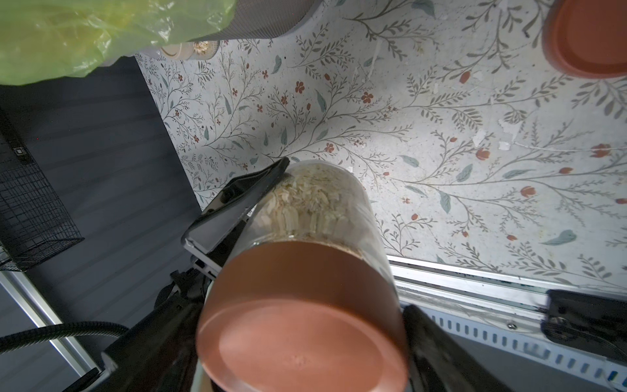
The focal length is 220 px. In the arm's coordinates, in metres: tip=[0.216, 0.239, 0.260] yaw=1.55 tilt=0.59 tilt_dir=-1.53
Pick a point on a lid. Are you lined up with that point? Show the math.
Lid: at (301, 321)
Spot straight below the gripper: (305, 317)
Error right in the picture ≈ 0.008 m
Error up in the picture ≈ 0.022 m
Picture right, in the arm's axes = (cos(yaw), sin(yaw)) = (cos(1.55), sin(1.55)) = (0.021, 1.000)
Picture up, in the arm's axes = (-sin(yaw), cos(yaw)) = (-1.000, 0.021)
Move = error right × picture right + error up × picture up = 0.008 × (0.021, 1.000) + 0.022 × (-1.000, 0.021) = (-0.022, 0.008) m
Goal = tip + move = (0.216, 0.239) + (-0.022, 0.008) = (0.194, 0.247) m
Length of the move = √((-0.022)² + 0.008²) = 0.023 m
Lined up (within 0.02 m)? 0.023 ≥ 0.02, so no
